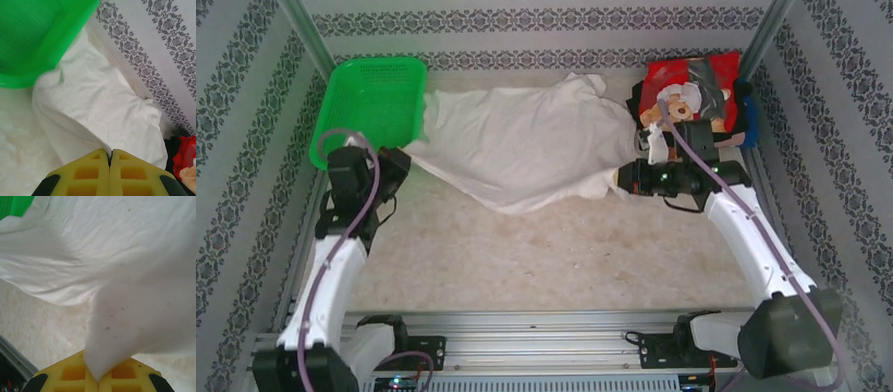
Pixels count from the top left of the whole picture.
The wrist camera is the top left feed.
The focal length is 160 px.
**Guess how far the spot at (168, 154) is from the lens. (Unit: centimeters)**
63.4 cm

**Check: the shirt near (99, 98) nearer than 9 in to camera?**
no

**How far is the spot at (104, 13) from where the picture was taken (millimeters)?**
463 mm

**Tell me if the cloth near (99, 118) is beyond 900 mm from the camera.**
no

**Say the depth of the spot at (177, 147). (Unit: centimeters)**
64.2 cm

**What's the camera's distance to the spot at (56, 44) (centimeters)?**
26.8 cm

